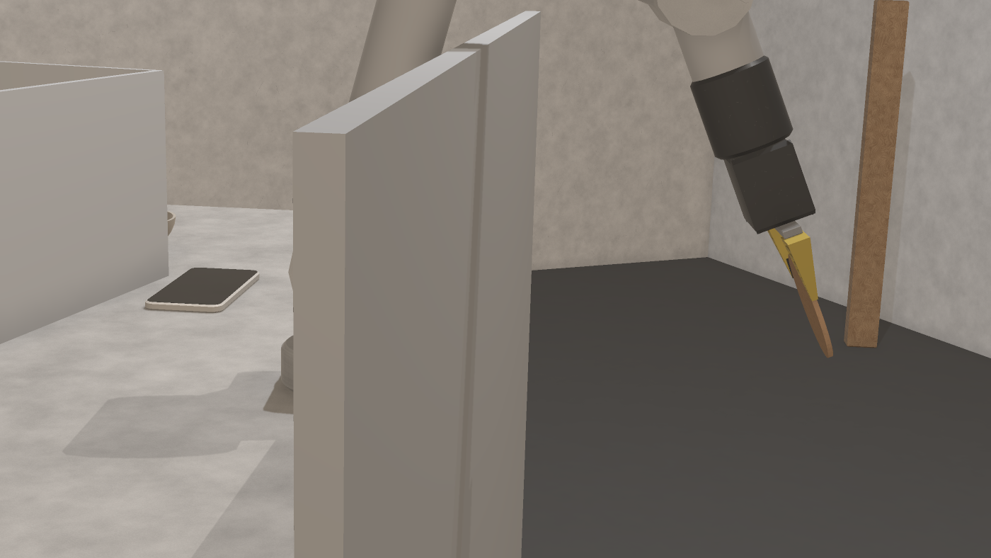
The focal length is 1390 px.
Depth reading at the phone at column 202, row 290, in cm? Return JSON.
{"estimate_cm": 140.4}
Which of the coaster at column 812, row 314 and the surface at column 444, row 56 is at the greater distance from the camera? Return JSON.
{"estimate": "coaster at column 812, row 314"}
Depth difference? the surface at column 71, row 268 vs. the surface at column 61, row 468. Use cm. Return JSON.
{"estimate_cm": 38.3}
Camera-to-surface at column 170, row 471 range, in cm? Return JSON.
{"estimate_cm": 93.7}
The surface at column 819, row 332 is how far from the camera, in cm? Return JSON.
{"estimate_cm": 111.3}
From where this photo was taken, how far away is the surface at column 0, row 41, in cm? Return JSON.
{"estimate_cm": 427.4}
